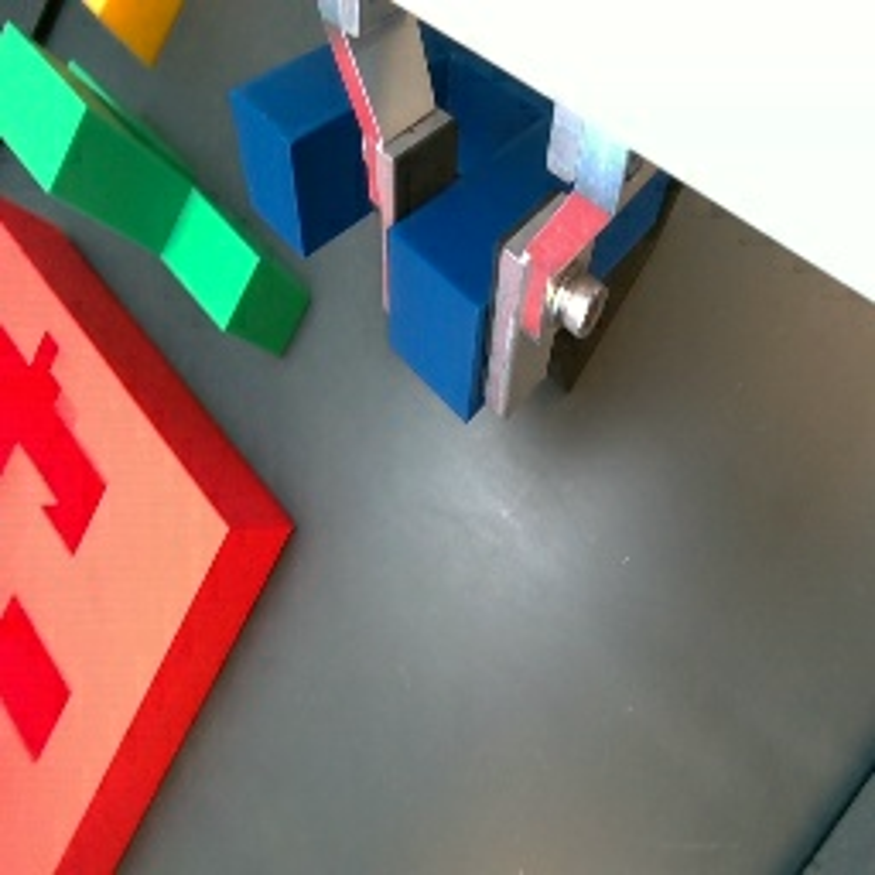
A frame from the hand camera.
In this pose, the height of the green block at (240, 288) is 4.5 cm.
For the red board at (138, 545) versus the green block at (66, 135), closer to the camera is the green block.
